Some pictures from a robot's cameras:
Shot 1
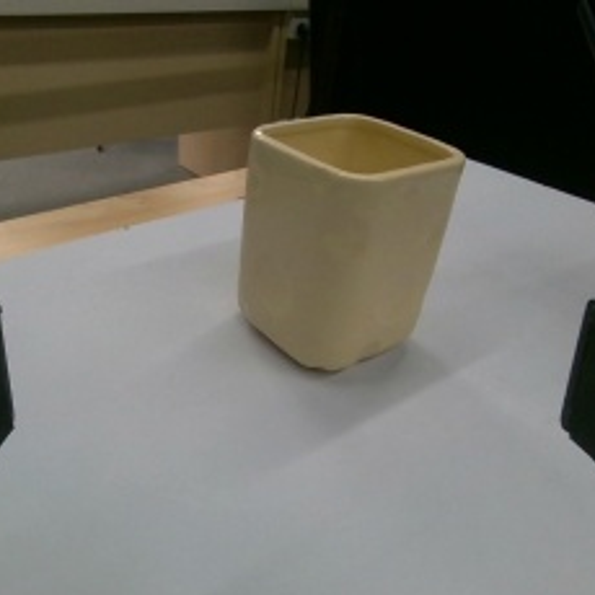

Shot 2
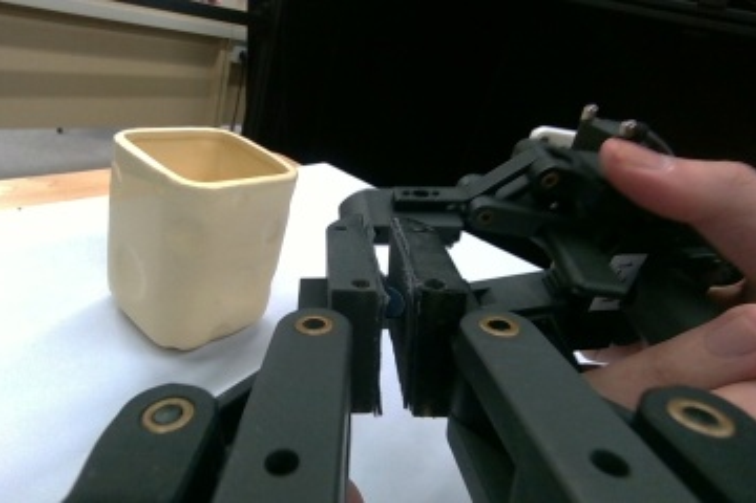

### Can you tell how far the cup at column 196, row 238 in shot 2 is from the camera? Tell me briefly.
It's 23 cm away.

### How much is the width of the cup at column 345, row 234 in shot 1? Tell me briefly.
I'd say 10 cm.

